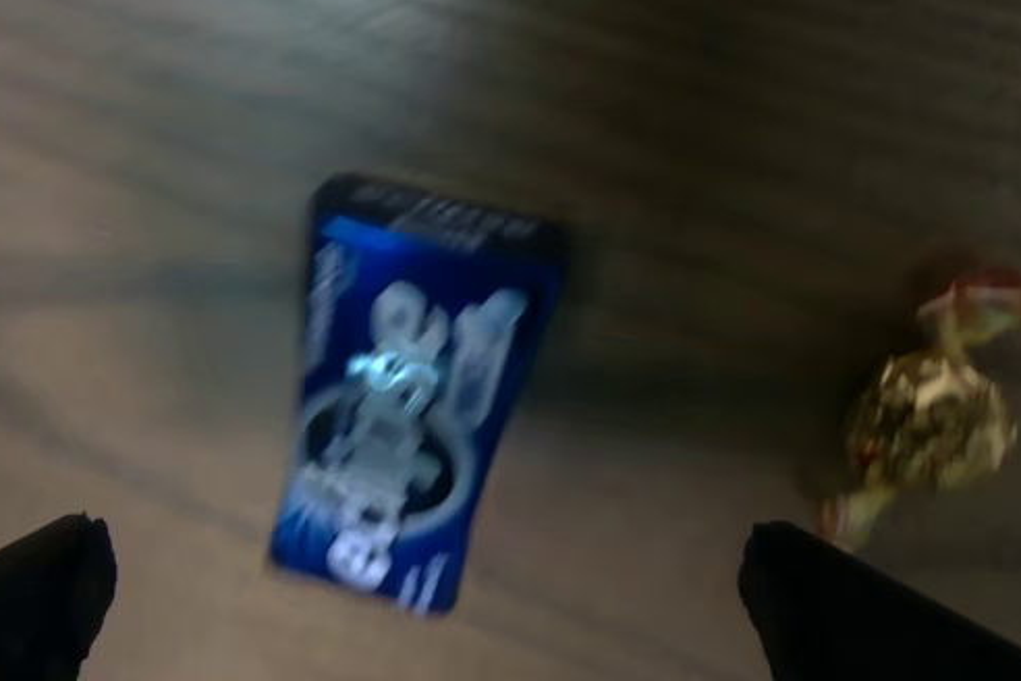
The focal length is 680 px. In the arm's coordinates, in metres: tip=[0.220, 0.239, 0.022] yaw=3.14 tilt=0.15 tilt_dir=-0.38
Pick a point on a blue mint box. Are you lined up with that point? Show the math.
Blue mint box: pixel (434, 266)
Going straight down, the gripper lands at: (446, 474)
Gap right in the picture ≈ -0.003 m
Gap up in the picture ≈ 0.036 m
Picture right, in the arm's axes = (cos(yaw), sin(yaw)) = (cos(3.14), sin(3.14)) = (-1.000, 0.002)
Picture up, in the arm's axes = (-sin(yaw), cos(yaw)) = (-0.002, -1.000)
Move = gap right · picture right + gap up · picture up = -0.003 · (-1.000, 0.002) + 0.036 · (-0.002, -1.000) = (0.003, -0.036) m
New position = tip + move = (0.220, 0.239) + (0.003, -0.036) = (0.223, 0.203) m
Length of the move = √(0.003² + (-0.036)²) = 0.036 m
Lined up (within 0.02 m)? 0.036 ≥ 0.02, so no
